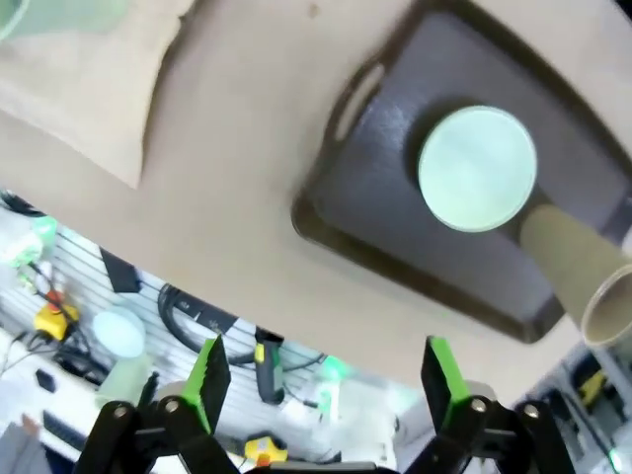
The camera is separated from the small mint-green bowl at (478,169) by 31 centimeters.
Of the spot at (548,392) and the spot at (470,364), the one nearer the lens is the spot at (470,364).
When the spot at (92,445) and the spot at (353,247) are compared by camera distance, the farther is the spot at (353,247).
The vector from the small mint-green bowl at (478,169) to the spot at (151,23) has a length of 34 centimeters.
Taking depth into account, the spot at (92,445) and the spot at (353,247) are 33 centimeters apart.
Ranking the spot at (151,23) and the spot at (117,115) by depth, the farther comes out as the spot at (117,115).
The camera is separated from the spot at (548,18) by 26 centimeters.
